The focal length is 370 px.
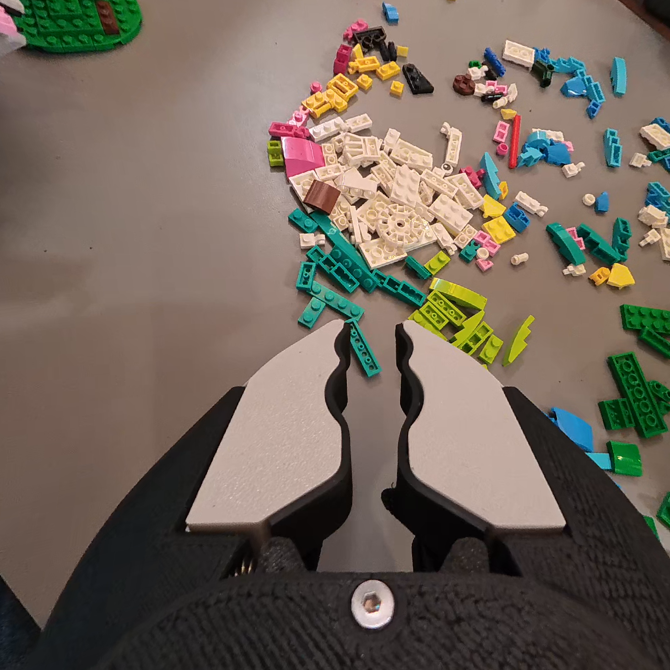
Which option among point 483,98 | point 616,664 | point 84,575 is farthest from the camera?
point 483,98

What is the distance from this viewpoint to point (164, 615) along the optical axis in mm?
50

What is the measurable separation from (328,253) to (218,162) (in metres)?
0.09

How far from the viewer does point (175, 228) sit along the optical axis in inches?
8.35

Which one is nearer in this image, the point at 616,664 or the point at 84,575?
the point at 616,664

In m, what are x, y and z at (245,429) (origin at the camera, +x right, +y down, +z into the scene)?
(-0.019, 0.021, 0.084)

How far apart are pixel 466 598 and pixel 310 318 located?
0.16 m

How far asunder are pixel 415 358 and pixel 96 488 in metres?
0.15

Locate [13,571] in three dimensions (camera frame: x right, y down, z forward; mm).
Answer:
(-124, 93, 157)

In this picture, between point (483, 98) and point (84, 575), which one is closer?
point (84, 575)

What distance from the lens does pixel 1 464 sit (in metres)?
0.17

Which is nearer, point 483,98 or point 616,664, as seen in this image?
point 616,664

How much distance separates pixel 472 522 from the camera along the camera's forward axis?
0.06m

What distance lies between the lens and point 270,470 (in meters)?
0.07

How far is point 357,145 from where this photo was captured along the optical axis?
229 mm

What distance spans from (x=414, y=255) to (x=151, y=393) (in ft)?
0.51

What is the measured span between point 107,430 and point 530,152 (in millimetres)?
294

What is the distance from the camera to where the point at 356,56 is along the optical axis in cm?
25.9

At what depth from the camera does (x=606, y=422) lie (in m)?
0.19

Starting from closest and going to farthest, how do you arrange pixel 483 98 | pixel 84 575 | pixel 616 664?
pixel 616 664
pixel 84 575
pixel 483 98

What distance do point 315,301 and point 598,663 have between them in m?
0.17

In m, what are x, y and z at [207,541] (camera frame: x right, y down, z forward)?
(-0.021, 0.034, 0.063)

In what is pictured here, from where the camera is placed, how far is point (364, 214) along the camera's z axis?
0.22 m
